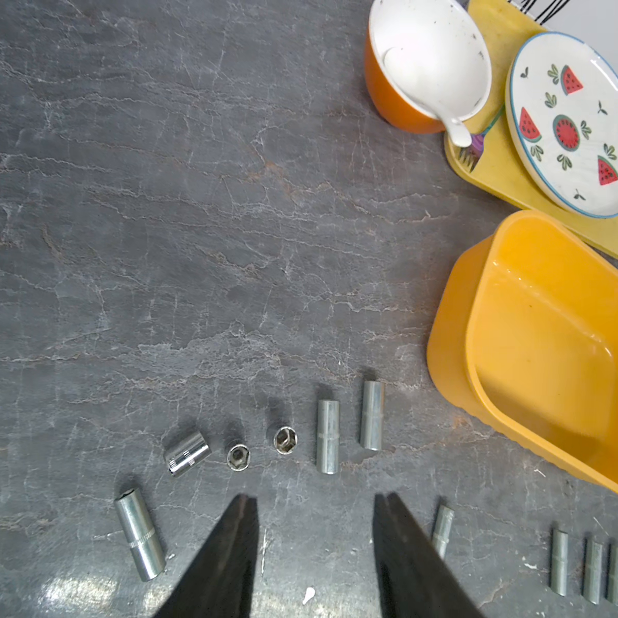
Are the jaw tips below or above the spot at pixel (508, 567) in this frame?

Above

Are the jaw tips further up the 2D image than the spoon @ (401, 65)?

No

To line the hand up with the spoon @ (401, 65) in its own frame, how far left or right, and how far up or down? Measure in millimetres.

Right by 81 millimetres, then up by 135 millimetres

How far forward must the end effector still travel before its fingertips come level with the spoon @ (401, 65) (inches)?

12.6 inches

